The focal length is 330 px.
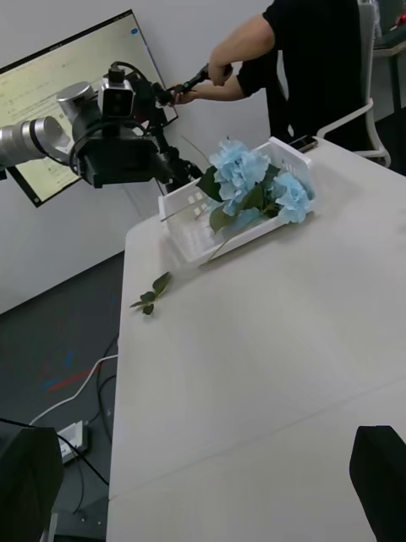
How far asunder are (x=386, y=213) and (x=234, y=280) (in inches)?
13.21

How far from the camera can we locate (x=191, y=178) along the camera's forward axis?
4.202ft

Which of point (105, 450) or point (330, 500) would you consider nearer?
point (330, 500)

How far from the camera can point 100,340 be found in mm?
2007

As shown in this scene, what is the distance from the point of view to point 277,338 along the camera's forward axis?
0.559 metres

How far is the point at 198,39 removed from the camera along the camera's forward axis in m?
1.942

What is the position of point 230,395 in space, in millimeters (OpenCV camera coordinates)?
(50, 193, 517)

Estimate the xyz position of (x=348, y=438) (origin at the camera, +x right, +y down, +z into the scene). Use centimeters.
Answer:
(18.2, 20.2, 40.1)

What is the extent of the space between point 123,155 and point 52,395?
5.729 feet

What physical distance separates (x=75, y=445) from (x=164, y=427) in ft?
3.737

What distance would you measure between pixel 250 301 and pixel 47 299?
2.498m

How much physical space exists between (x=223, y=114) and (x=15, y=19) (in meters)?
1.266

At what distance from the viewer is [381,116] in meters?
2.543

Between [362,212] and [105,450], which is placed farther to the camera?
[105,450]

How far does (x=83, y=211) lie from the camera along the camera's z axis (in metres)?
2.386

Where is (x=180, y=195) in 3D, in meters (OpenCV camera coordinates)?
(-0.051, -0.220, 0.951)

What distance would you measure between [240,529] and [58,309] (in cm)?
241.1

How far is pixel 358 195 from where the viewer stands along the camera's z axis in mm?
756

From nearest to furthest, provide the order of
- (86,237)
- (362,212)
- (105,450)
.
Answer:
(362,212) → (105,450) → (86,237)

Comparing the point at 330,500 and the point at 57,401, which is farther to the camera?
the point at 57,401

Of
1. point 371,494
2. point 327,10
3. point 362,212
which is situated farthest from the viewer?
point 327,10

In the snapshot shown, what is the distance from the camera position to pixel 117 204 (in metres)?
2.411

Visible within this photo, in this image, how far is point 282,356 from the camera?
529 millimetres
